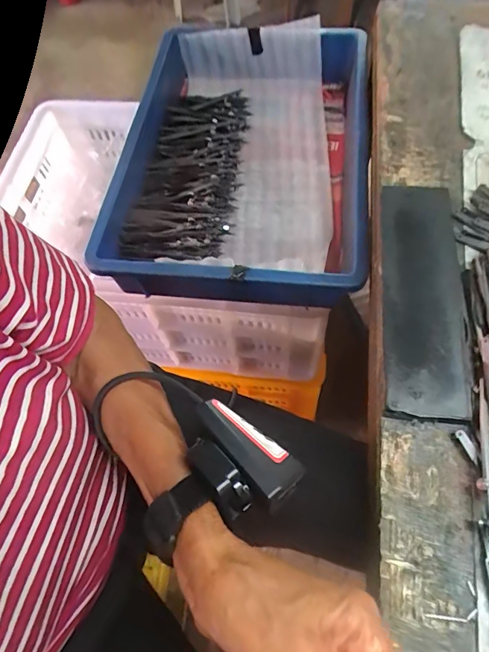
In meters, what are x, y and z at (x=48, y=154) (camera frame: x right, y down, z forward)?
(-0.306, -0.268, 0.670)

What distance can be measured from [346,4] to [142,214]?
3.375 ft

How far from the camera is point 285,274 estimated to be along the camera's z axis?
41.4 centimetres

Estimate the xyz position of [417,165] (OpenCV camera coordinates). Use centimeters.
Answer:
(16.5, -15.3, 40.9)

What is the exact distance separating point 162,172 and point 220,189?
3.27 inches

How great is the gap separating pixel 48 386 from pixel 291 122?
499mm

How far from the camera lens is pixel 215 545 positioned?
212 mm

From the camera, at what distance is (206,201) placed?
490mm

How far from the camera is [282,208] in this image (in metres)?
0.530

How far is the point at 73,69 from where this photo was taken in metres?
1.415

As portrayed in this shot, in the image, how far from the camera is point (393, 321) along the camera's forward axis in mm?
325

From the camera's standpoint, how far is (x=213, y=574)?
200 mm

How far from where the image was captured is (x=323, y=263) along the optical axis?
1.672 feet

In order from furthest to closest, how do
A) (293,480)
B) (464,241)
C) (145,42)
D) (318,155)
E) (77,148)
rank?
(145,42)
(77,148)
(318,155)
(464,241)
(293,480)

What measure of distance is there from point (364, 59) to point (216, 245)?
28.8 centimetres

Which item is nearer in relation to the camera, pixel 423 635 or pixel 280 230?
pixel 423 635

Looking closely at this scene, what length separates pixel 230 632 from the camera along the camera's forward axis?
184 mm

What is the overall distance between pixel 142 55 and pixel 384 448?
4.337ft

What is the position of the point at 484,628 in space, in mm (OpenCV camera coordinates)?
(138, 175, 248)

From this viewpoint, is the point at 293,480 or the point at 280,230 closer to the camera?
the point at 293,480

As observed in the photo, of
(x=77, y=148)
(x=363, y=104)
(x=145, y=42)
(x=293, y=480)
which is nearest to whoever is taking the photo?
(x=293, y=480)

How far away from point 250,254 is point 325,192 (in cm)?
12.8

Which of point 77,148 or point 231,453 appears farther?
point 77,148
